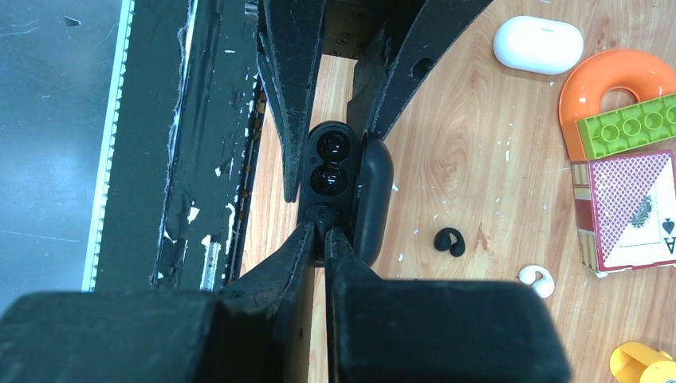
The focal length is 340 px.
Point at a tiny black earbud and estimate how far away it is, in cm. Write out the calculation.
Position in the image: (444, 243)
Edges: (435, 235), (465, 246)
Span in pixels = √((465 − 435)² + (246 − 235)²) = 32 px
Actual span ≈ 2.7 cm
Depth = focal length × actual span / span in pixels = 340 × 2.7 / 32 = 28.7 cm
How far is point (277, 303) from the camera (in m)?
0.07
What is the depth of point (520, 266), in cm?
29.2
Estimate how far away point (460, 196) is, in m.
0.29
